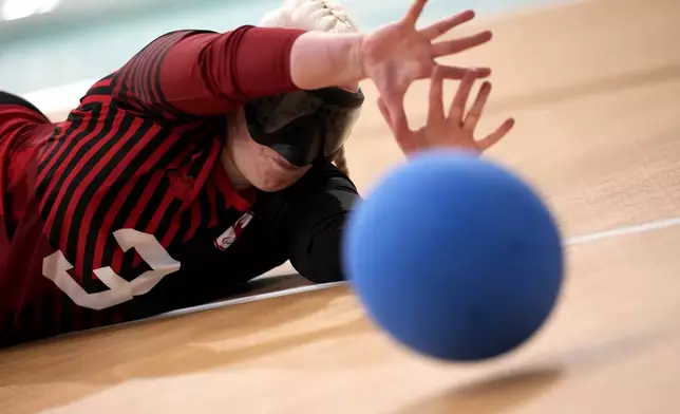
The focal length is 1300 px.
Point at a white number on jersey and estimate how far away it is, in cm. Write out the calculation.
Pixel: (110, 277)
Opposite edges: (56, 284), (175, 260)
Size in pixels = √((175 − 56)² + (284 − 260)²) = 121 px
Actual size ≈ 20.5 cm
Distance = focal length × actual size / size in pixels = 1300 × 20.5 / 121 = 220.2 cm
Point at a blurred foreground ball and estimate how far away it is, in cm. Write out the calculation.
Pixel: (455, 258)
Opposite edges: (356, 209), (552, 306)
Size in pixels = √((552 − 356)² + (306 − 209)²) = 219 px
Actual size ≈ 24.2 cm
Distance = focal length × actual size / size in pixels = 1300 × 24.2 / 219 = 143.7 cm
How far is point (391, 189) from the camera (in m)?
1.460
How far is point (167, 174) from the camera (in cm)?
216.8
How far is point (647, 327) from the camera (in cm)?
154.4
